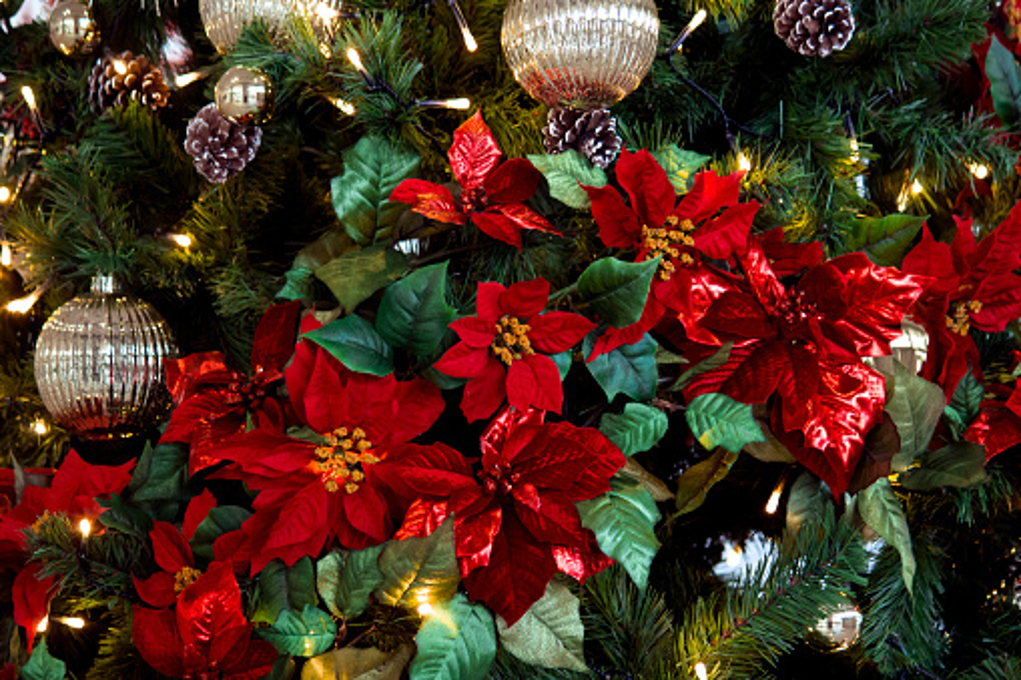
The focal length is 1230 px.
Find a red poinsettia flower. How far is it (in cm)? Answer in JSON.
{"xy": [809, 352], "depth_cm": 68.2}
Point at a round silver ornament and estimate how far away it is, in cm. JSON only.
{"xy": [105, 364], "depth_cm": 77.9}
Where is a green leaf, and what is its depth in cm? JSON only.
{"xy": [889, 524], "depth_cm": 69.1}
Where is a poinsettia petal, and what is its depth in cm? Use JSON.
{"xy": [646, 187], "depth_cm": 66.2}
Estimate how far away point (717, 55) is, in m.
0.849
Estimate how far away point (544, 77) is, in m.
0.708
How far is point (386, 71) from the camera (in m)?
0.670
